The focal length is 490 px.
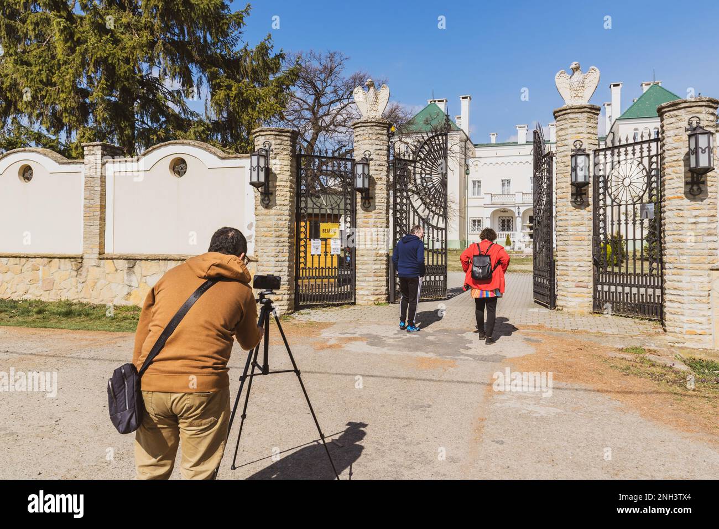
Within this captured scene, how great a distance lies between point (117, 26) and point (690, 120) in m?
19.5

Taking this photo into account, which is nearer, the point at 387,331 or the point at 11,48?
the point at 387,331

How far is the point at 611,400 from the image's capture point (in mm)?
5562

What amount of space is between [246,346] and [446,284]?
37.0 feet

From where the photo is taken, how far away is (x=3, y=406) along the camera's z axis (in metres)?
5.28

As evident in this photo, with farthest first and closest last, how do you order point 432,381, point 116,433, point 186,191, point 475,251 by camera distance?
point 186,191
point 475,251
point 432,381
point 116,433

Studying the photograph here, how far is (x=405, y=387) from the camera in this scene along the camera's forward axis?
19.7ft

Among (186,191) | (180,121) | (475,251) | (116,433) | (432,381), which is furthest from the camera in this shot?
(180,121)

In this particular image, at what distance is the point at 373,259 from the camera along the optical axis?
1259cm

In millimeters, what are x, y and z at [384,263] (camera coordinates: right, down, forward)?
(657, -22, 12773)

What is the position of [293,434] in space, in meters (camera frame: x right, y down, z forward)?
(-0.61, 1.58, 4.55)

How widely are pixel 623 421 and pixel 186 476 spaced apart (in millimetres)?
4260

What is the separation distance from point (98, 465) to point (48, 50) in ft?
67.9

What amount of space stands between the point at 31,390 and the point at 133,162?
27.2ft

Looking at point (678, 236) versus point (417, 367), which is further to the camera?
point (678, 236)

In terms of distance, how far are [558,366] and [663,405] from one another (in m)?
1.69

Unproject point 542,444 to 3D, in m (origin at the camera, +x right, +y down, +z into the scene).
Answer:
(1.61, 1.58, 4.30)

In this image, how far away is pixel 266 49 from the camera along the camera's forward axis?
74.0 ft

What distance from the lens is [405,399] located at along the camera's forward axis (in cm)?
557

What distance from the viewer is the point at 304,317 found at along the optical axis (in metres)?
11.4

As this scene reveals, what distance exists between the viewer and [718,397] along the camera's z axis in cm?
572

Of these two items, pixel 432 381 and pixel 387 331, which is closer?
pixel 432 381

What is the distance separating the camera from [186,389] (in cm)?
256
